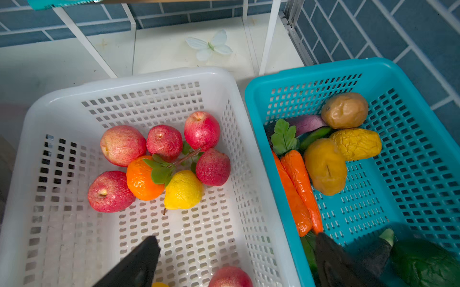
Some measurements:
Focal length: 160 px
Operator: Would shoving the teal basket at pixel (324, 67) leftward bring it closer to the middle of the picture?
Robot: Yes.
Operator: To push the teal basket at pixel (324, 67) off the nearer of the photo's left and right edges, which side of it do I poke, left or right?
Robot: Left.
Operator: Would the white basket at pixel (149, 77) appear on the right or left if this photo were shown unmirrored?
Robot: Left.
